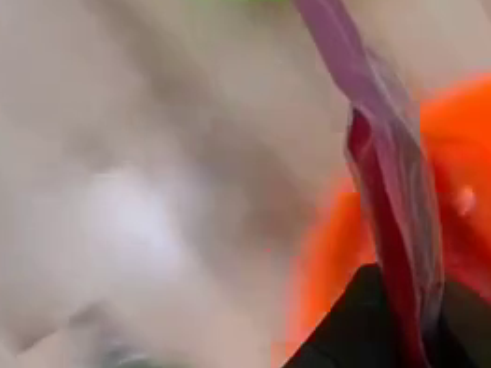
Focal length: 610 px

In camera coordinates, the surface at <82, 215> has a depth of 291 millimeters.
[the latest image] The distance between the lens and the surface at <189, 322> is 291 millimeters.
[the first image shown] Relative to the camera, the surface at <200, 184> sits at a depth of 286 millimeters.
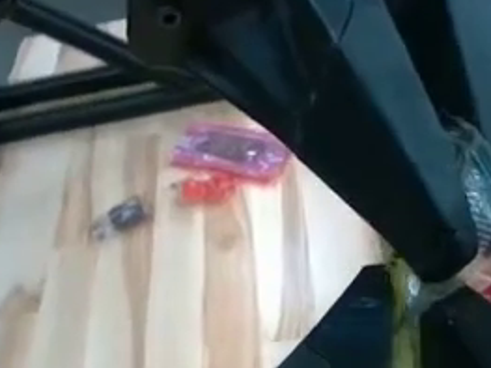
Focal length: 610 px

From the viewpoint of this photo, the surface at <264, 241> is 508 millimeters away.
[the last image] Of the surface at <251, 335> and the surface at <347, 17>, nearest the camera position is the surface at <347, 17>.
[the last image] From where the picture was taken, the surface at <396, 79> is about 89 millimeters away.
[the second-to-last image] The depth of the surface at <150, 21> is 283 millimeters.
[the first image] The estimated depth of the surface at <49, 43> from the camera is 287 millimeters.
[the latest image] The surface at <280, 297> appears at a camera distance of 467 millimeters.
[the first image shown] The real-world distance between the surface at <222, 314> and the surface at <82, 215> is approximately 77 millimeters.
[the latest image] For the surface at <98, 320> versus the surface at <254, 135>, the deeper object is the surface at <254, 135>.
